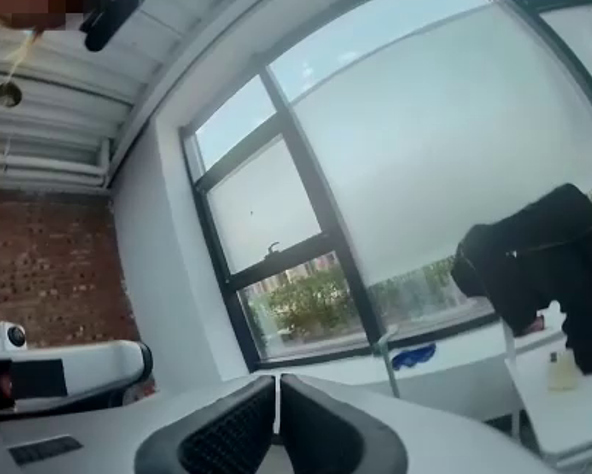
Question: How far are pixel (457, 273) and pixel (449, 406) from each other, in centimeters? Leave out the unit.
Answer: 51.7

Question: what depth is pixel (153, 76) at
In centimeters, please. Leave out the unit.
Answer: 150.6

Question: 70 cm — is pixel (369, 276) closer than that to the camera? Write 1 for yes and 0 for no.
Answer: 0

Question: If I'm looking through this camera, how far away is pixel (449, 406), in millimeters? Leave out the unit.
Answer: 603

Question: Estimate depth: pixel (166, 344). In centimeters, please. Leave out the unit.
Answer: 147.6

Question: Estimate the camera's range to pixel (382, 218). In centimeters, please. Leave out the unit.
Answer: 114.1

